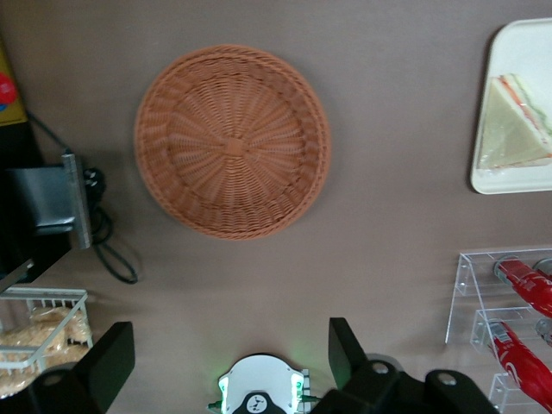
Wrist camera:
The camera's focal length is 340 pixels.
Would lifting the sandwich straight up in the picture leave it on the right side of the image? Answer: yes
Suppose a camera move to centre the sandwich is too large. Which side of centre will the sandwich end up on, left or right? Answer: left
